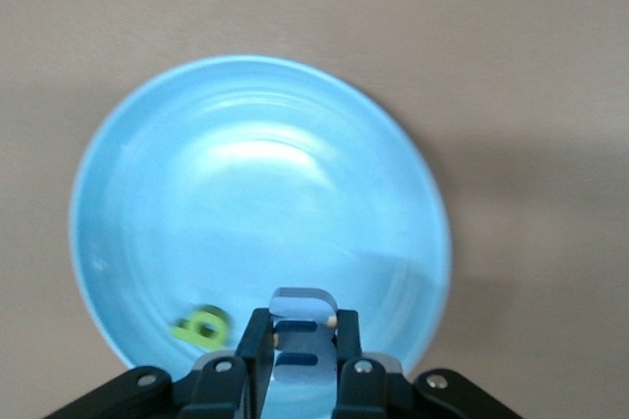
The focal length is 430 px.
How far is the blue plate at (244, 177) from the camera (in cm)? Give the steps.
Physical size: about 19.2 cm
Edges: (71, 222), (442, 208)
Size in the image = sqrt((442 - 71)^2 + (222 - 208)^2) = 371 px
Distance = focal length * physical size / size in the image = 430 * 19.2 / 371 = 22.3 cm
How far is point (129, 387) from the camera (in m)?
0.11
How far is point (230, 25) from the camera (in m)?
0.23
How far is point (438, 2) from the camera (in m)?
0.21
